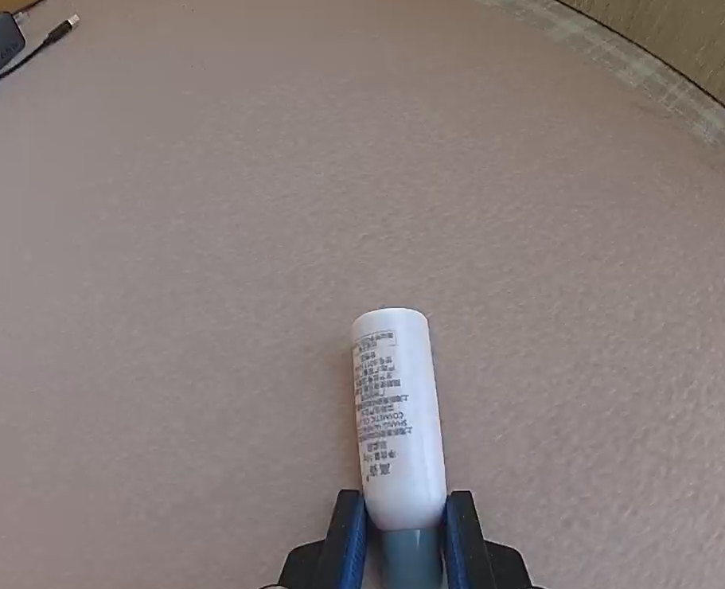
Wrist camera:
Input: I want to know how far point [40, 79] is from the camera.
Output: The camera is 27.7 cm from point [40, 79].
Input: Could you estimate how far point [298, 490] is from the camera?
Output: I'd estimate 13.6 cm.
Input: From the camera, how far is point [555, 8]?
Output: The depth is 27.4 cm.
